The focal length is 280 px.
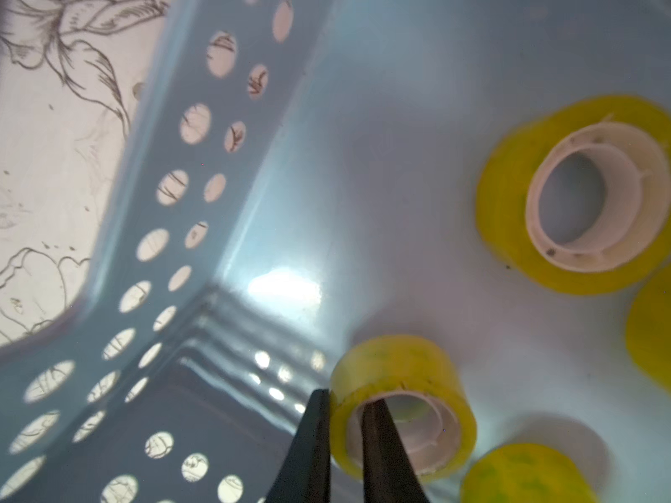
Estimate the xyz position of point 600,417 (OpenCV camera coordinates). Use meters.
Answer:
(0.099, 0.058, 0.101)

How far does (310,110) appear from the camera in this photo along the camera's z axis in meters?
0.10

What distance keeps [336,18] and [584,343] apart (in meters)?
0.14

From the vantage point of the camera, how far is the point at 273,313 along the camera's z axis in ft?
0.37

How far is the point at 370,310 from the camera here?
0.11m

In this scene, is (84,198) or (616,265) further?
(84,198)

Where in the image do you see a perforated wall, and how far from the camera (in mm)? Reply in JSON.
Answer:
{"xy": [196, 244], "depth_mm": 95}

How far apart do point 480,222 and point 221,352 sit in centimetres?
11.1

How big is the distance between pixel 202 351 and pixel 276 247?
0.176 ft

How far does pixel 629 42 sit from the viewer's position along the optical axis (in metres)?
0.08

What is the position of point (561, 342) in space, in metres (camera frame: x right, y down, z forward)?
(0.082, 0.031, 0.098)

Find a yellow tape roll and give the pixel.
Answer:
(402,370)

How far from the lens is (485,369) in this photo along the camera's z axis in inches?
4.10

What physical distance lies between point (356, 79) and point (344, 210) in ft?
0.14

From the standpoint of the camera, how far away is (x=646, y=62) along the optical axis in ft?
0.26

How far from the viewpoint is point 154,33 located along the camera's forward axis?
10.3 cm

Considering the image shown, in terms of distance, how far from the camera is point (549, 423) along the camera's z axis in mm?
104

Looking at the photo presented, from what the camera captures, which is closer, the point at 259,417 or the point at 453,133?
the point at 453,133
